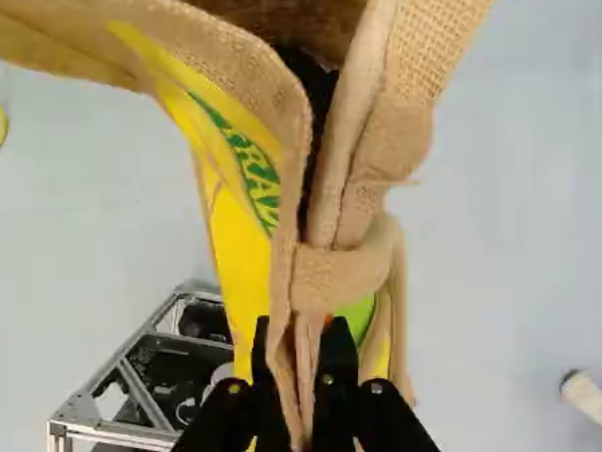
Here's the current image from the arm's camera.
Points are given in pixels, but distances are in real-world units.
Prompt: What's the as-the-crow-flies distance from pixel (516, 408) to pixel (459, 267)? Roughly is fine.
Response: 599 mm.

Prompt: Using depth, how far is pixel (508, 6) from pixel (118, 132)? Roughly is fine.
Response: 1059 mm.

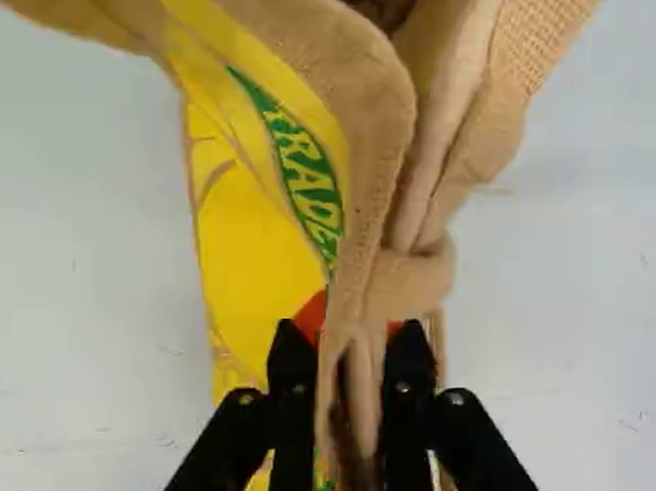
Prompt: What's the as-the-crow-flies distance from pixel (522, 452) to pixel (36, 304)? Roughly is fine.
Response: 583 mm.

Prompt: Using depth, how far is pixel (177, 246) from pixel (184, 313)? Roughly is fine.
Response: 73 mm.

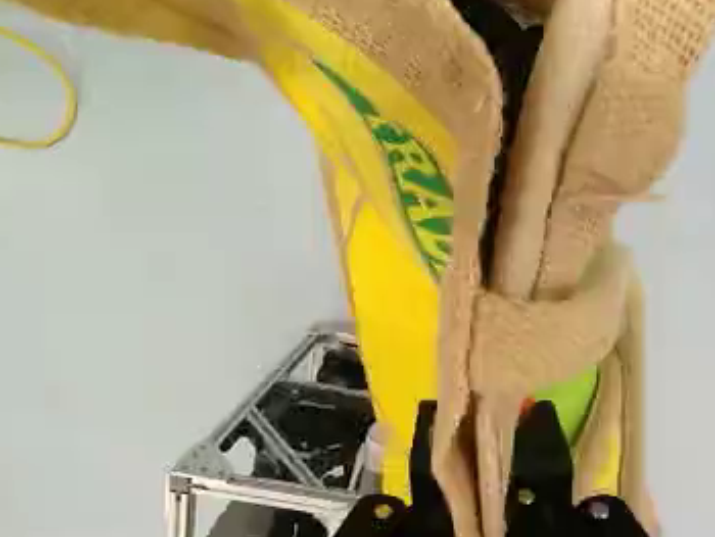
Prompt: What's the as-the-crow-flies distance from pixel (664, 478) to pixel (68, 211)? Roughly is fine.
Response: 1444 mm.

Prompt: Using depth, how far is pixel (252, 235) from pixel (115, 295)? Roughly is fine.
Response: 329 mm.

